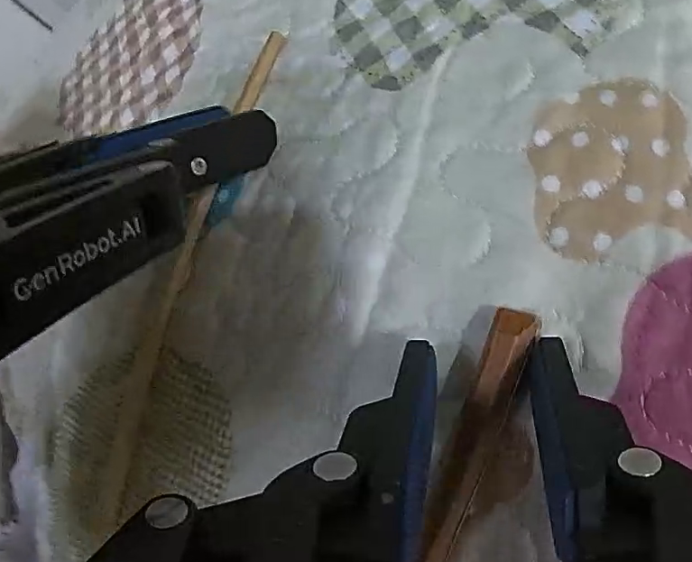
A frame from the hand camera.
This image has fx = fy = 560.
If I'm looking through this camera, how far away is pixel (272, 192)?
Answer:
17.5 cm
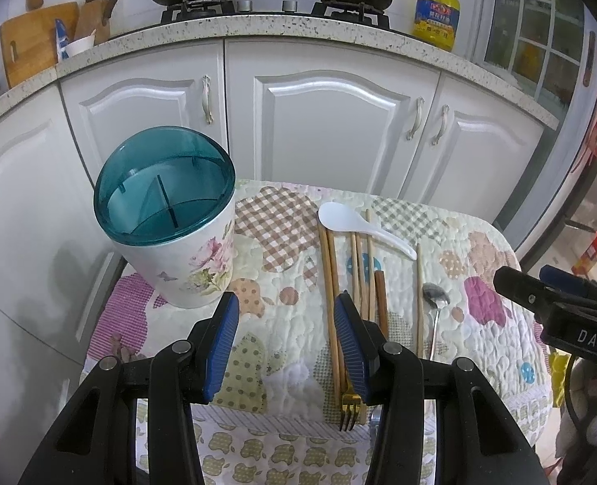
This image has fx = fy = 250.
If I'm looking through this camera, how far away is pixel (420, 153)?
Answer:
54.4 cm
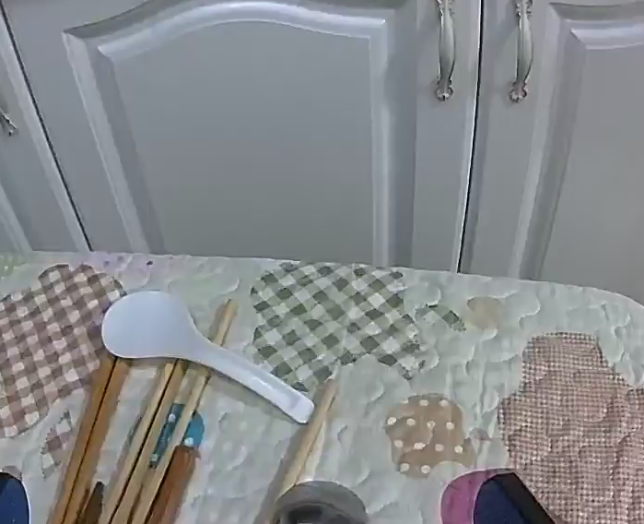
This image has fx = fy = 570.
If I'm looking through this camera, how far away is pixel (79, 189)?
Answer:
60.0 cm
